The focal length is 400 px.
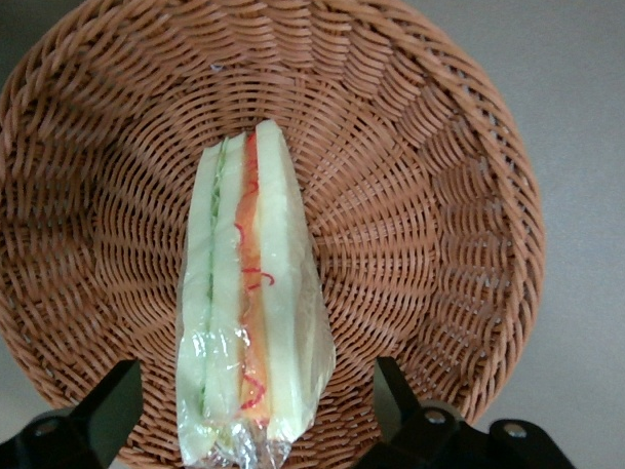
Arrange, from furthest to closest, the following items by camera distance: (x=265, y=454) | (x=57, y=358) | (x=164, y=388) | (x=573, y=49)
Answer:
(x=164, y=388) → (x=57, y=358) → (x=573, y=49) → (x=265, y=454)

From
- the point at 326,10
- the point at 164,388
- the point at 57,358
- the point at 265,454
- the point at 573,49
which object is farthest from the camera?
the point at 164,388

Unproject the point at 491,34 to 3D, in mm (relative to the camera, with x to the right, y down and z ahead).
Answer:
(98, -110, 218)

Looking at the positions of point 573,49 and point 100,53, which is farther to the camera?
point 573,49

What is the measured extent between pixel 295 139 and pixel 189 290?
10.4 centimetres

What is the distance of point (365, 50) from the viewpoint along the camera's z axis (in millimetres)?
184

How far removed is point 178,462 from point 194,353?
0.14m

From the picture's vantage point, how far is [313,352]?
0.17m

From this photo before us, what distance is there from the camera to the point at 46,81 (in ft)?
0.61

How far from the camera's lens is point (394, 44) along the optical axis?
17.4cm

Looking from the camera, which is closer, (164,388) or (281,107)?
(281,107)

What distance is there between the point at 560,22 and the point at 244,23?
0.17m

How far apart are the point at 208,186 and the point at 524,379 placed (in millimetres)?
242

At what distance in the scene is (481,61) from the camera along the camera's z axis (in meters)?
0.22

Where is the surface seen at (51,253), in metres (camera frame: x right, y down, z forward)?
(-0.155, 0.012, 0.235)

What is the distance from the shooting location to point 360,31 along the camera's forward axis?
175 mm

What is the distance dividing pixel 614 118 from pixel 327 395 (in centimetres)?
24.0

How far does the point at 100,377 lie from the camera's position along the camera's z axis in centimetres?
25.1

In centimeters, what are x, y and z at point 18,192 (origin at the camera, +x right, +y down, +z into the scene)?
(-15.6, -2.2, 20.9)

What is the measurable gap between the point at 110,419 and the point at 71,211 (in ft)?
0.53

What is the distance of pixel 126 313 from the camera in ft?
0.86

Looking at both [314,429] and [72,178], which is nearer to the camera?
[72,178]

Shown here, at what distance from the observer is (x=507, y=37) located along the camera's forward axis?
0.714ft
